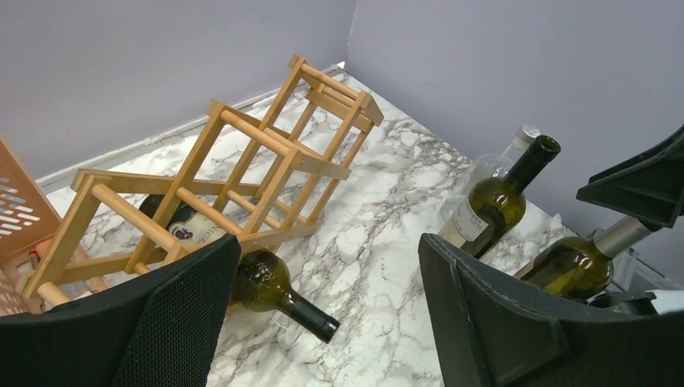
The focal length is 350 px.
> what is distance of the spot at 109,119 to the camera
The spot at 109,119 appears at a camera distance of 57.7cm.
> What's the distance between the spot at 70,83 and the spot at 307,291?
Taking depth into account, the spot at 70,83 and the spot at 307,291 are 45.9cm apart.
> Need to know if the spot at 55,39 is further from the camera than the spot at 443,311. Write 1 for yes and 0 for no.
1
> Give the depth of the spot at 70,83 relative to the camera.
The depth of the spot at 70,83 is 49.9cm.
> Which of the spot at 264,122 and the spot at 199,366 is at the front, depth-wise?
Comparing the spot at 264,122 and the spot at 199,366, the smaller distance from the camera belongs to the spot at 199,366.
